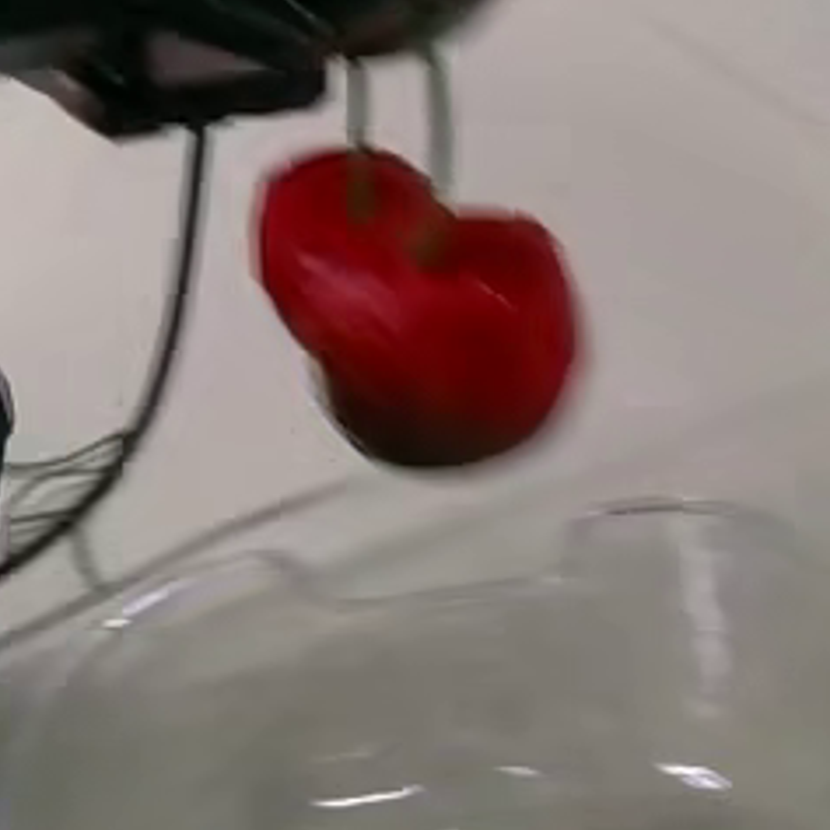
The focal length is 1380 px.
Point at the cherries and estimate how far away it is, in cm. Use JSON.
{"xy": [415, 309], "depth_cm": 13.5}
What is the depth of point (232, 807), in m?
0.306
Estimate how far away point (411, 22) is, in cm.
14.6
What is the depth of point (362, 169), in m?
0.148
